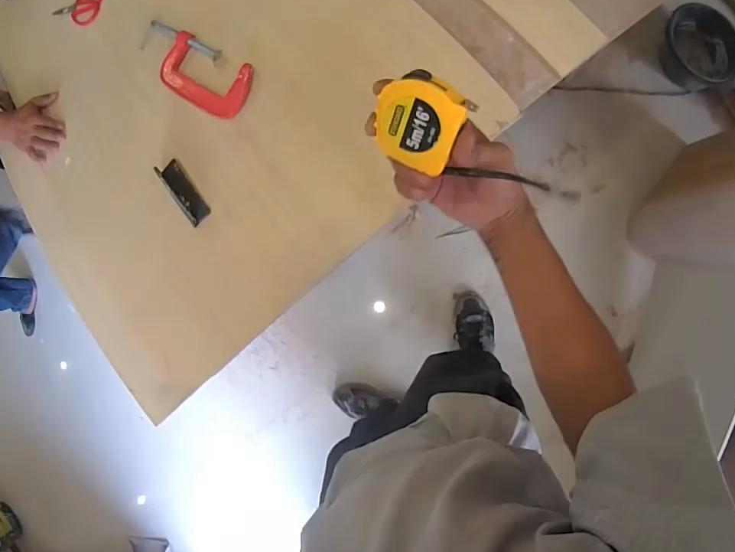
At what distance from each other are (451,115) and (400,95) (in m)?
0.042

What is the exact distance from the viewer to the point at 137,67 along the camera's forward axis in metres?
0.680

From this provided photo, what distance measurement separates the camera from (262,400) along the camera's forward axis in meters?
1.560

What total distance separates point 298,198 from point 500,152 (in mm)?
340

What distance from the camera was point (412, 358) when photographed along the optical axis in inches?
55.79

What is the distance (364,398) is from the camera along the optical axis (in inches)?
55.14

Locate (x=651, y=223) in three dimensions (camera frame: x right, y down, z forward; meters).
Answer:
(0.789, -0.157, 1.131)

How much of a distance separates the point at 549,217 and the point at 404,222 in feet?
1.464

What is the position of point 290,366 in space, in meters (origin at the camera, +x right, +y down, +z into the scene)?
(-0.258, 0.302, 1.542)

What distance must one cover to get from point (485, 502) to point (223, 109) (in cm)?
61.6

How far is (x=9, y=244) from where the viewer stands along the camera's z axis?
1.455 m

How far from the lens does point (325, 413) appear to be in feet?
4.862

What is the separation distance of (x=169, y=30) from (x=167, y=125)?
171 millimetres

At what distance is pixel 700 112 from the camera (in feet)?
3.917

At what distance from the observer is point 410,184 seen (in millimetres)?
385

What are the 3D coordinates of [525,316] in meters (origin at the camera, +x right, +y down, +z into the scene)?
(0.148, 0.036, 0.421)

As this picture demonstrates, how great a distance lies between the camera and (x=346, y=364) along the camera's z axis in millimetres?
1497
